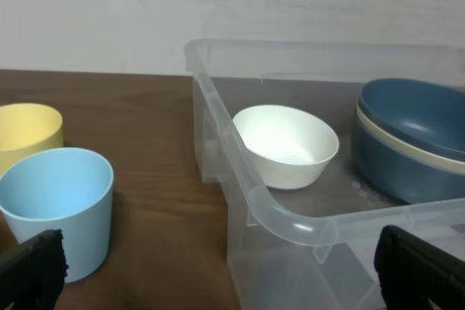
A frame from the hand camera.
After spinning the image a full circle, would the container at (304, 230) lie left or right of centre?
right
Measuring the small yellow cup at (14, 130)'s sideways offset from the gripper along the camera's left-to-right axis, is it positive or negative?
negative
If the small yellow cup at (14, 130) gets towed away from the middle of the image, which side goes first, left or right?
left
